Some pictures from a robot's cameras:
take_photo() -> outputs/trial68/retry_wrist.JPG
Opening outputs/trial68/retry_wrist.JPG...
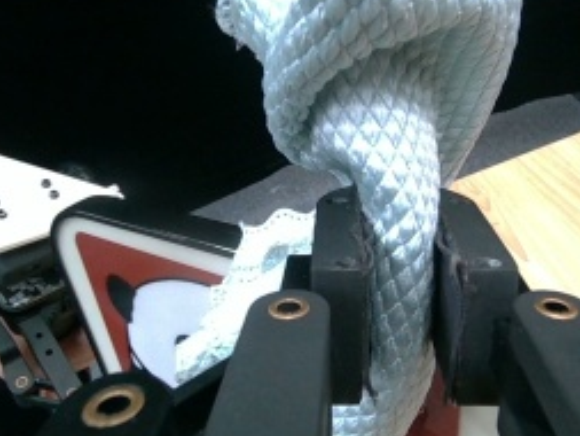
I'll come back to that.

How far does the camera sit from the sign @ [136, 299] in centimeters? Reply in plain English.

The distance between the camera and the sign @ [136, 299] comes out to 16.8 cm.

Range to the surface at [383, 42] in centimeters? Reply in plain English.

Measured from the camera, the surface at [383, 42] is 7.9 cm away.

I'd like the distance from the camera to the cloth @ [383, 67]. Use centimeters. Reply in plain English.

From the lens, the cloth @ [383, 67] is about 8.5 cm away.

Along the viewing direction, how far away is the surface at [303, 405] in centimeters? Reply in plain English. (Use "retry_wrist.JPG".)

Relative to the camera, the surface at [303, 405] sits at a depth of 5.5 cm.

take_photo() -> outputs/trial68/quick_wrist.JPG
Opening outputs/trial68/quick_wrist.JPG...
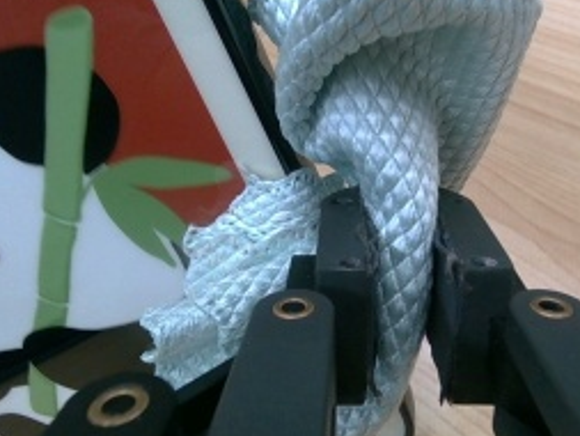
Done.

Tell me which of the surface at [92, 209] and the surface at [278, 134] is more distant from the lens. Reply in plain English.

As for the surface at [92, 209] and the surface at [278, 134], the farther away is the surface at [92, 209].

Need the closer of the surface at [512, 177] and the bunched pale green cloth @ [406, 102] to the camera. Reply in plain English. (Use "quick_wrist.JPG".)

Comparing the surface at [512, 177] and the bunched pale green cloth @ [406, 102], the smaller distance from the camera belongs to the bunched pale green cloth @ [406, 102].

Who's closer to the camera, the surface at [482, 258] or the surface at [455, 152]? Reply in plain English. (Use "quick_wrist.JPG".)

Between the surface at [455, 152] and the surface at [482, 258], the nearer to the camera turns out to be the surface at [482, 258].

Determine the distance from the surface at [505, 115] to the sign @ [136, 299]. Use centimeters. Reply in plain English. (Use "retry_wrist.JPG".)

The segment joining the surface at [505, 115] and the sign @ [136, 299] has a length of 161.7 cm.

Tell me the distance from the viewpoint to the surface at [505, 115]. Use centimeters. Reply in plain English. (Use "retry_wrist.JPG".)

The distance from the camera to the surface at [505, 115] is 155.1 cm.

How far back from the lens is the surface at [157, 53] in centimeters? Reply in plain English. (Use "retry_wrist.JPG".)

As far as I can tell, the surface at [157, 53] is 109.6 cm from the camera.

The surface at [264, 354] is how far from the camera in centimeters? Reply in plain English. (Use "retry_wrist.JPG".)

As far as I can tell, the surface at [264, 354] is 6.3 cm from the camera.

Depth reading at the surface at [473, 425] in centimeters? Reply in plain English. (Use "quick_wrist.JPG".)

Looking through the camera, the surface at [473, 425] is about 16.3 cm away.

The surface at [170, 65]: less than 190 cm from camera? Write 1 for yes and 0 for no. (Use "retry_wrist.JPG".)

1

